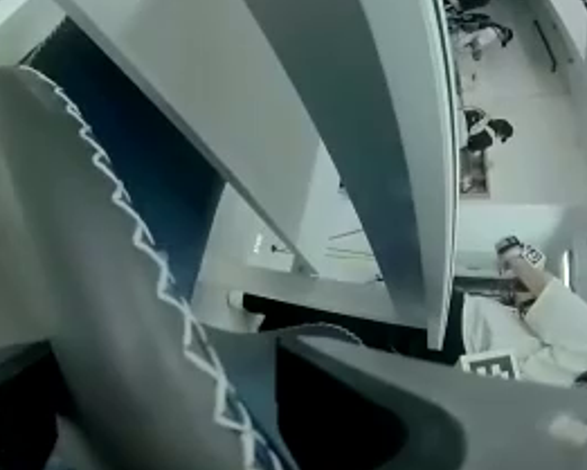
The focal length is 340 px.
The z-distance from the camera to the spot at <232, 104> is thirty-five centimetres.
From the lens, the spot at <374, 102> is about thirteen centimetres away.
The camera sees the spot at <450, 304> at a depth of one hundred fourteen centimetres.
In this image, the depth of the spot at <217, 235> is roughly one hundred twenty-eight centimetres.
